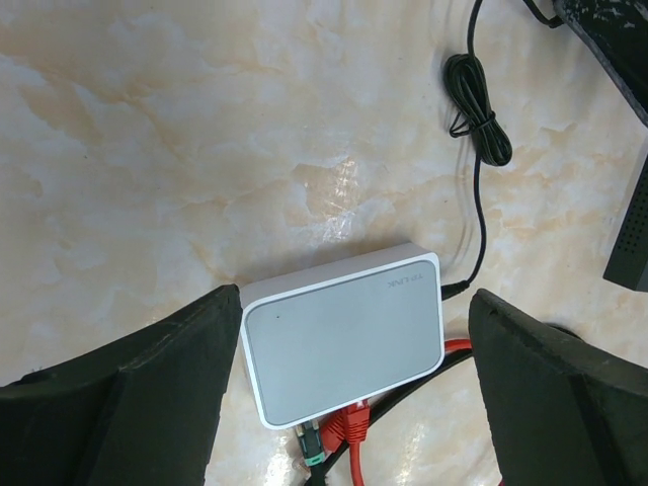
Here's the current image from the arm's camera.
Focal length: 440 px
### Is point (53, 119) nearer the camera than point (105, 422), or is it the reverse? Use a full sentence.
In this photo, of point (53, 119) and point (105, 422), the one closer to the camera is point (105, 422).

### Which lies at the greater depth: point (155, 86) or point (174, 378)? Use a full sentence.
Looking at point (155, 86) and point (174, 378), the one further back is point (155, 86).

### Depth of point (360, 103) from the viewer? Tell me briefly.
Point (360, 103) appears at a camera distance of 8.1 inches.

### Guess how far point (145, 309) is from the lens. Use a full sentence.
In this image, the depth of point (145, 309) is roughly 7.8 inches.

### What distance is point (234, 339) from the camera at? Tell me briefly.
Point (234, 339) has a depth from the camera of 5.8 inches.

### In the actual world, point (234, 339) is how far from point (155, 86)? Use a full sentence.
The real-world distance between point (234, 339) and point (155, 86) is approximately 4.1 inches.

